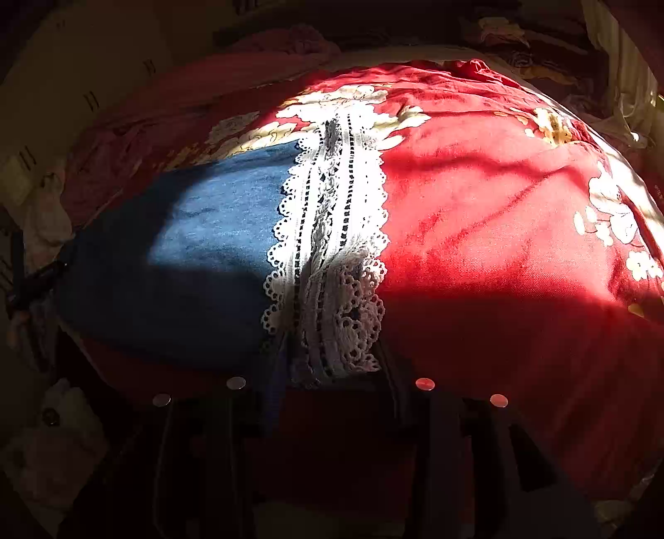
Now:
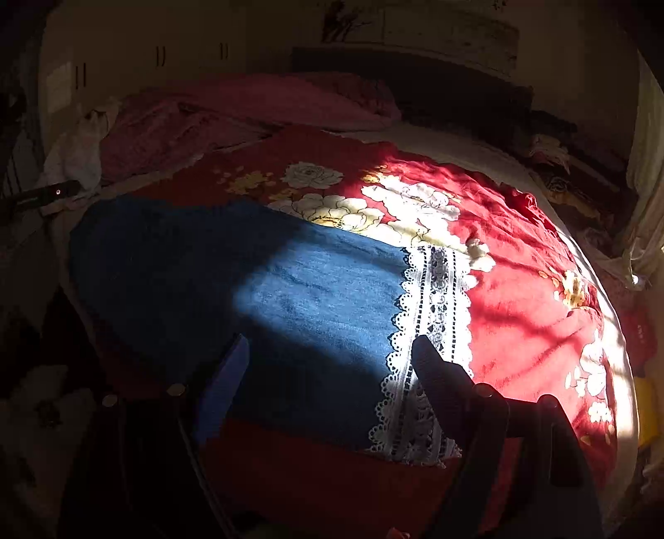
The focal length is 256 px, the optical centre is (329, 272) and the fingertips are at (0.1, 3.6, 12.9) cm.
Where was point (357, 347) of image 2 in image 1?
[234, 250]
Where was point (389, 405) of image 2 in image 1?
[279, 310]
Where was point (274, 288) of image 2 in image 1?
[174, 230]
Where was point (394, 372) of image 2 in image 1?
[279, 266]
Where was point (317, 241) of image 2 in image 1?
[214, 172]
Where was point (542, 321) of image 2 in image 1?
[511, 156]
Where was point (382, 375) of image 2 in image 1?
[264, 274]
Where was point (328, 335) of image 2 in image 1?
[209, 249]
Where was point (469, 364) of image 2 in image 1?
[382, 226]
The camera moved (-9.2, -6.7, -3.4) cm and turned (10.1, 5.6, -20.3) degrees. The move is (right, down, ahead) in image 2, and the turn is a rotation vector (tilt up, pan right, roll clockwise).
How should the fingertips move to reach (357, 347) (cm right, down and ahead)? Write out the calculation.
Same point in image 1: (234, 250)
Lens distortion: small
Without the rotation = (234, 250) rotated by (-10.1, -5.6, 20.3) degrees = (212, 257)
Parallax in x = 212 - 357 = -145 px
Pixels from centre = 212 - 329 = -117 px
Depth = (focal length × move right - pixels from centre × move ahead) / parallax = (256 × (-9.2) - (-117) × (-3.4)) / (-145) = (-2355.2 - 397.8) / (-145) = -2753 / (-145) = 19.0 cm
Right of the camera ≈ 2.2 cm
Down from the camera ≈ 5.8 cm
From the fingertips = (right, down, depth) - fingertips = (2.2, 5.8, 19.0) - (0.1, 3.6, 12.9) = (2.1, 2.2, 6.1) cm
Between the fingers? no
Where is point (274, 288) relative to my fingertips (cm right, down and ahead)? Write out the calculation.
Same point in image 1: (174, 230)
Lens distortion: too large to triangulate
Depth ≈ 22.2 cm
Right of the camera = (x - centre x) × depth / focal length = (274 - 329) × 22.2 / 256 = -4.8 cm
Down from the camera = (y - centre y) × depth / focal length = (288 - 272) × 22.2 / 256 = 1.4 cm
From the fingertips = (right, down, depth) - fingertips = (-4.8, 1.4, 22.2) - (0.1, 3.6, 12.9) = (-4.9, -2.2, 9.3) cm
Between the fingers? no
